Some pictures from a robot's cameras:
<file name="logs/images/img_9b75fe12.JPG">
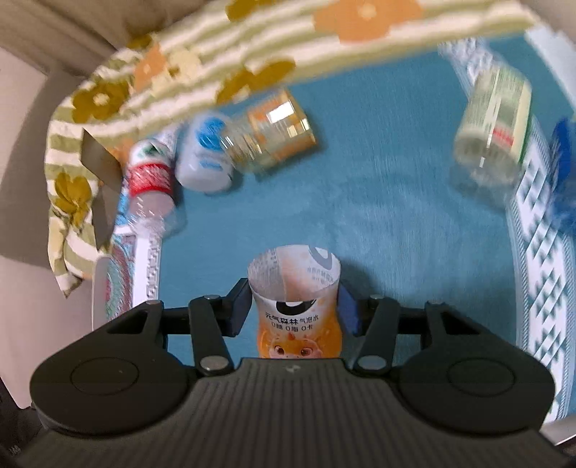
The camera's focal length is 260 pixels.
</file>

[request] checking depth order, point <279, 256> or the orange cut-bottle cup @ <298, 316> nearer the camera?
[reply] orange cut-bottle cup @ <298, 316>
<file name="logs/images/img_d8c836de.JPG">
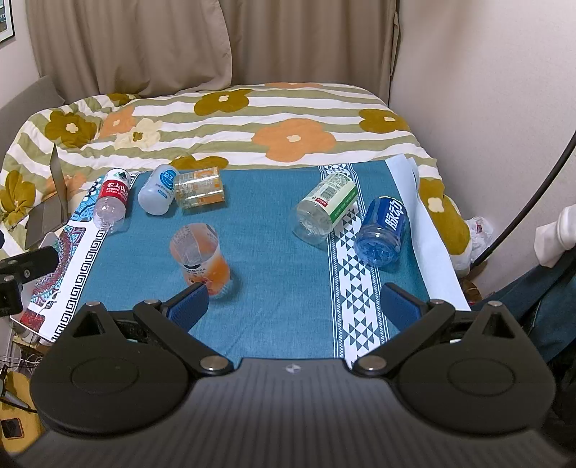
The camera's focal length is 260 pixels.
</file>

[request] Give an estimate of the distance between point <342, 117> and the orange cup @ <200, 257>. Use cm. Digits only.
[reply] 90.4
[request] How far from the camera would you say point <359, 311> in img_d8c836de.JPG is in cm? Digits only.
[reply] 31.3
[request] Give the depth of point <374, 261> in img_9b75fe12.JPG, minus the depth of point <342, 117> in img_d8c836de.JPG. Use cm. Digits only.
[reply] -78.5
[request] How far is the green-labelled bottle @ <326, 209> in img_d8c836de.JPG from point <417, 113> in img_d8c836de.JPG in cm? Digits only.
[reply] 102.1
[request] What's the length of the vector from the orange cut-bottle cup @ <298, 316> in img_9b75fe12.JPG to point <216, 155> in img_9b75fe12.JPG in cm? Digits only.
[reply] 18.9
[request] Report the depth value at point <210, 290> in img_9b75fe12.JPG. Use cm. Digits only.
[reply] 27.0
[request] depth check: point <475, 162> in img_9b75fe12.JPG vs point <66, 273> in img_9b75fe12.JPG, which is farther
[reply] point <66, 273> in img_9b75fe12.JPG
